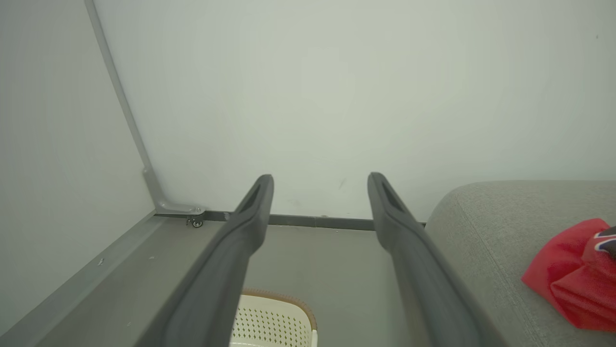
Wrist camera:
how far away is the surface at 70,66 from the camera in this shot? The image puts the surface at 70,66 at a depth of 66.2 centimetres.
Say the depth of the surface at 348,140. From the lens, the surface at 348,140 is about 74.2 centimetres away.
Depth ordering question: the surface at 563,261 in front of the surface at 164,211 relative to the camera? Yep
